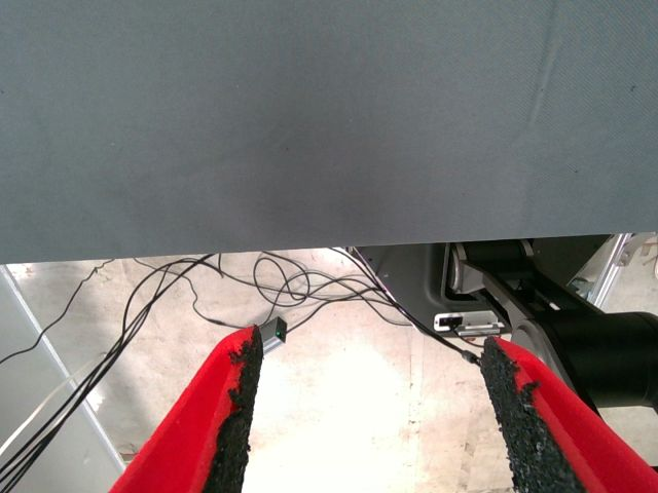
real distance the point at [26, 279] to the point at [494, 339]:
1.617 metres
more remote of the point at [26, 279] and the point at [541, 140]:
the point at [26, 279]
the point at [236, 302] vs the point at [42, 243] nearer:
the point at [42, 243]
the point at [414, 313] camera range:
1.006 metres
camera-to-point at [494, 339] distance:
0.094 metres
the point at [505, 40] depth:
0.184 metres
